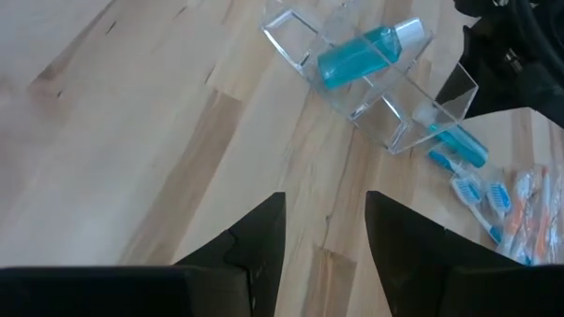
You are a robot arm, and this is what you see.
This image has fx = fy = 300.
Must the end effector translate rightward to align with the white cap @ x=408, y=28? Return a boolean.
True
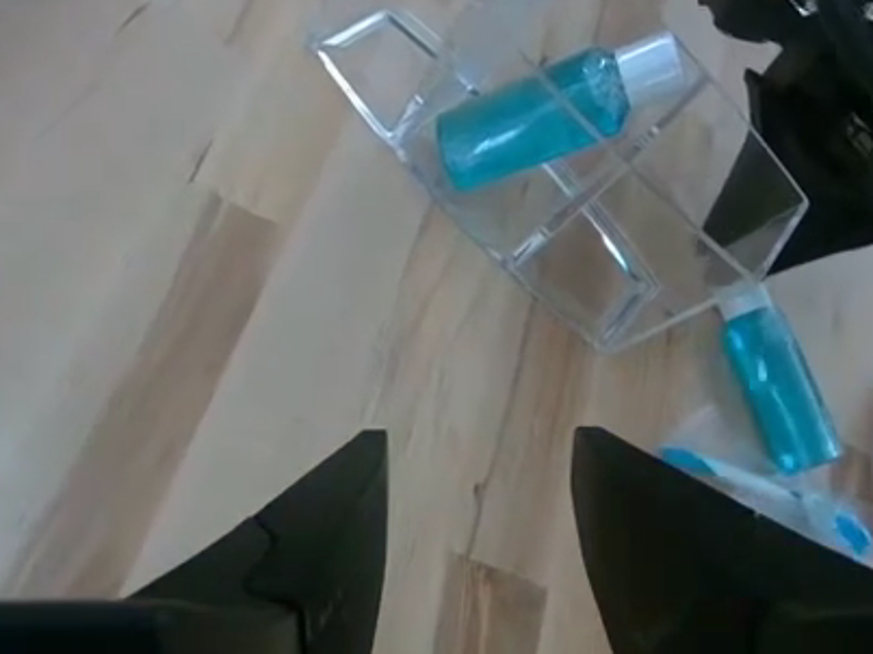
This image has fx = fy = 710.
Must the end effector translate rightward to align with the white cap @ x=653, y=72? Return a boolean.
True
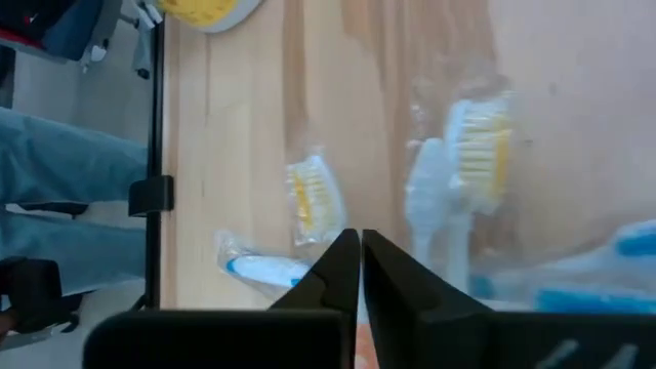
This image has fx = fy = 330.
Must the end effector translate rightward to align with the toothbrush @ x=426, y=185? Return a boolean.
True
